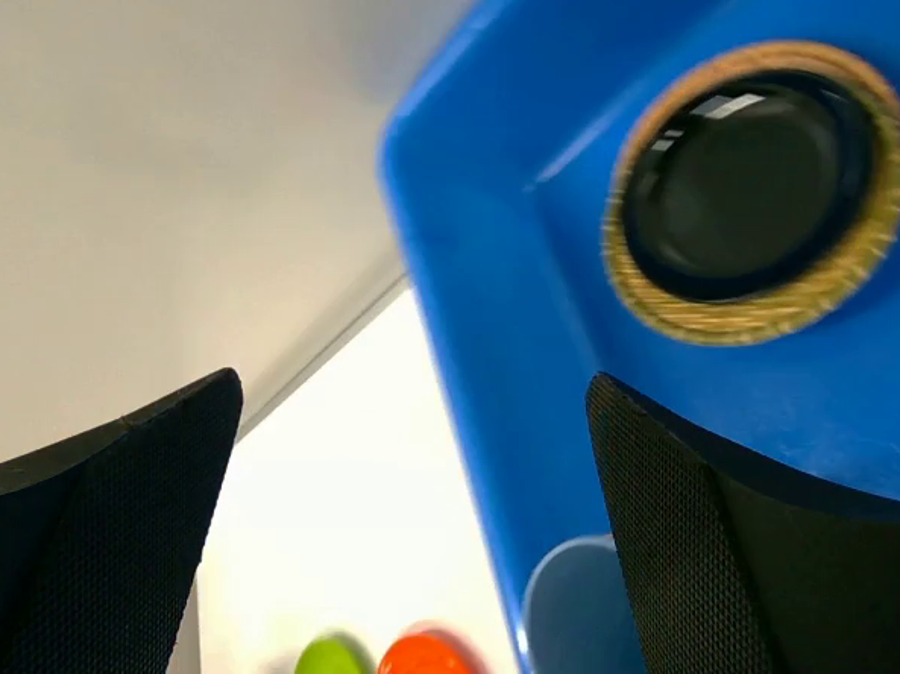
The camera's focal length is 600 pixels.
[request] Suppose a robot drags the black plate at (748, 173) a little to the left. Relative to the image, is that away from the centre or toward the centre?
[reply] toward the centre
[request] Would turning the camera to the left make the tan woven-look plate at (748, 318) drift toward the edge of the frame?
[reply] yes
